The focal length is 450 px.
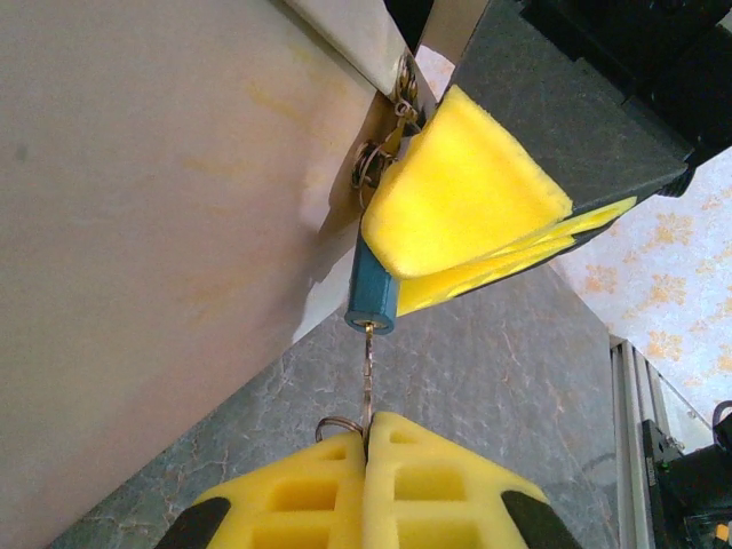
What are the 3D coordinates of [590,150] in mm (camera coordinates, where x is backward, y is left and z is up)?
(-95, -49, 27)

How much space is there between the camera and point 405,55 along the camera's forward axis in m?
0.11

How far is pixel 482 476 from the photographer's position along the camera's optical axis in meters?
0.07

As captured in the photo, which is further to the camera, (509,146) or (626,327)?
(626,327)

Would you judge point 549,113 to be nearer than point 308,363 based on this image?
Yes

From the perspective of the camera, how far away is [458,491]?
0.07 metres

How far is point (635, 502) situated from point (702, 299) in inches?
15.95

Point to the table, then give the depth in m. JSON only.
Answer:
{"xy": [480, 378], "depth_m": 0.374}

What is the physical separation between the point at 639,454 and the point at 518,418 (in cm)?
20.8

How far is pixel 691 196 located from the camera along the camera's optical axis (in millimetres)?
633

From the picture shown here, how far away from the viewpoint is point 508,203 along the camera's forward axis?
89 millimetres

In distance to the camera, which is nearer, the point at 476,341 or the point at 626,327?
the point at 476,341

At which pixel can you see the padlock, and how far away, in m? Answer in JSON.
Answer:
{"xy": [373, 295], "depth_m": 0.096}

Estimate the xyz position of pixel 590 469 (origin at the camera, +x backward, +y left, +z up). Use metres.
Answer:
(-0.392, -0.202, -0.170)

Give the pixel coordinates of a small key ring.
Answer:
[332,429]

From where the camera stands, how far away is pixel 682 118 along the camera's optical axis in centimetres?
10.7

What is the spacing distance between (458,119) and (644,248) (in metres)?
0.72

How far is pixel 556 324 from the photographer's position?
0.57m

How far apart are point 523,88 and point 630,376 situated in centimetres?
65.4

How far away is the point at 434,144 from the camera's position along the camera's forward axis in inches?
3.63
